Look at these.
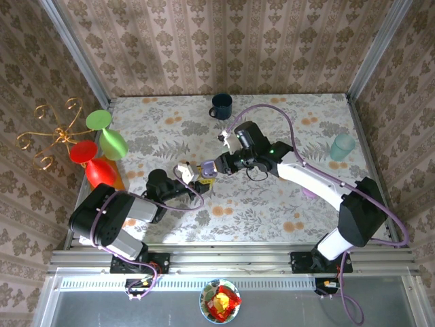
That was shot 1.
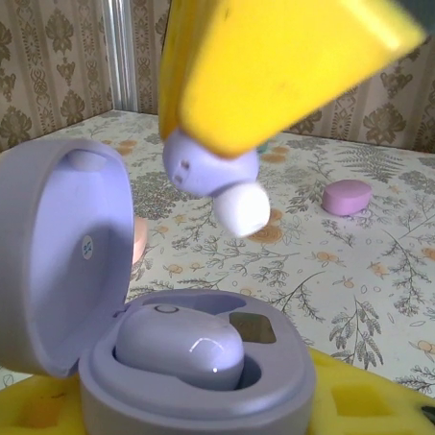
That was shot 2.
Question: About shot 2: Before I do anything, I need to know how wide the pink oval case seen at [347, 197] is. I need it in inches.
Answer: 2.0 inches wide.

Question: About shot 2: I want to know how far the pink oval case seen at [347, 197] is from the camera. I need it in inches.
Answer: Close to 16.0 inches.

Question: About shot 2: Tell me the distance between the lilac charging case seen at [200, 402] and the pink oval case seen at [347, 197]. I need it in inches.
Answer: I get 15.7 inches.

